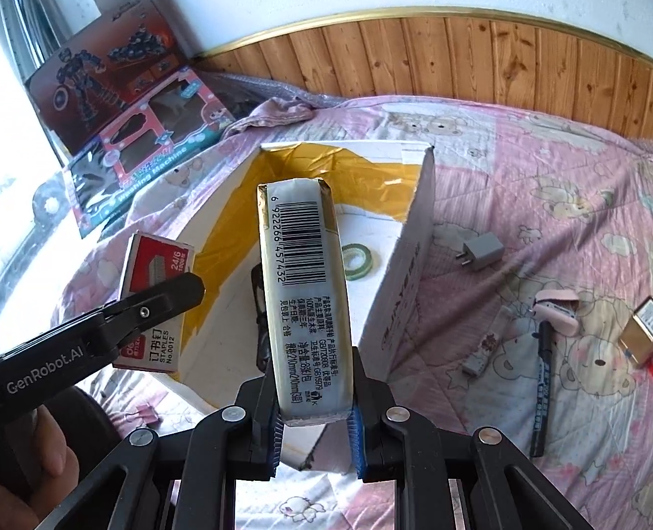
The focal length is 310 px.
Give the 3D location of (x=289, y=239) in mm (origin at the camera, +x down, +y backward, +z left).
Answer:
(-8, -91, 11)

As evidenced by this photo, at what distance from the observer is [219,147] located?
63.4 cm

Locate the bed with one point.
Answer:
(589,444)

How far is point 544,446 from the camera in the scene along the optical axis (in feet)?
0.59

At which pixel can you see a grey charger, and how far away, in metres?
(482,253), 0.312 metres

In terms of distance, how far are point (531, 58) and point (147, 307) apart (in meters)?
0.70

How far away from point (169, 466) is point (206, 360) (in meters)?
0.30

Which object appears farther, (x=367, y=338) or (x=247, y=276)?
(x=247, y=276)

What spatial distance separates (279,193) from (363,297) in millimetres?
258

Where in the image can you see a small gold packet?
(648, 330)

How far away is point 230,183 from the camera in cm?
35.4

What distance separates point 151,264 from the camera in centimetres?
14.0

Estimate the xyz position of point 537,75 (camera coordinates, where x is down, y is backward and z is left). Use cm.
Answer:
(-38.2, -41.4, -42.8)

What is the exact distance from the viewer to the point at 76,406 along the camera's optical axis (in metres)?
0.25

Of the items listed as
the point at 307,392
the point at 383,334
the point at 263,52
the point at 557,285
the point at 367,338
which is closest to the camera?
the point at 307,392

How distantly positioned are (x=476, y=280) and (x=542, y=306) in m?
0.08

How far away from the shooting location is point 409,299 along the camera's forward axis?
272mm

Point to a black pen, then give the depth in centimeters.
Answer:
(541,389), 21.2 centimeters

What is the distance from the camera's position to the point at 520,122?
19.19 inches

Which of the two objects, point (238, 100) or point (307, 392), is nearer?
point (307, 392)

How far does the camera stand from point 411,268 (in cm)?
25.6
